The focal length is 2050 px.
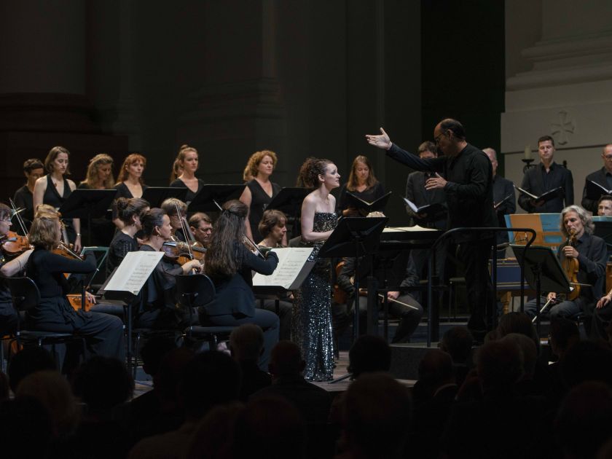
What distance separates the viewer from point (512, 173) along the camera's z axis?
21.0 m

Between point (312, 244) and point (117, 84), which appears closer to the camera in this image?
point (312, 244)

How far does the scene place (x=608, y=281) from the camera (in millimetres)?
16622

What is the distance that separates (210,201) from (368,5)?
682cm

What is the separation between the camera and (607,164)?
18495 mm

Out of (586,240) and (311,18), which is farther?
(311,18)

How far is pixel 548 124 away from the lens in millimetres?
20588

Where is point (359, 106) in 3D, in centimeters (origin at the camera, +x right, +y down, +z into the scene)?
(64, -146, 2432)

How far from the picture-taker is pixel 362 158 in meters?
19.5

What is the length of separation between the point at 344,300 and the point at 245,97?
279 inches

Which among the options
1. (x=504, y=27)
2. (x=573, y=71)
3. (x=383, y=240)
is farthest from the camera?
(x=504, y=27)

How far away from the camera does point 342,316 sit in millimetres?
17003

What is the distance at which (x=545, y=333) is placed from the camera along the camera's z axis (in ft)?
56.9

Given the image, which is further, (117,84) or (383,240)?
(117,84)

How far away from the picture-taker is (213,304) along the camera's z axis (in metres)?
14.0

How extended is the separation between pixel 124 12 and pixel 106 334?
13388 millimetres

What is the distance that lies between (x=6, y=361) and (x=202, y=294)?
3.51m

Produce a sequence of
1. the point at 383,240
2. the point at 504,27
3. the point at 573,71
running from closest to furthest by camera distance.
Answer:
the point at 383,240 → the point at 573,71 → the point at 504,27

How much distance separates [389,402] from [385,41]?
19583mm

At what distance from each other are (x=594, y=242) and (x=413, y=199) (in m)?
3.57

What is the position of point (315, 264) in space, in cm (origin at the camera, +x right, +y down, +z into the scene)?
(7, 26, 1501)

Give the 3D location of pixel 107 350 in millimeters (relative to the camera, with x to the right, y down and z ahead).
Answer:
(-1344, 821, 13879)

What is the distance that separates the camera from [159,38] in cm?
2695
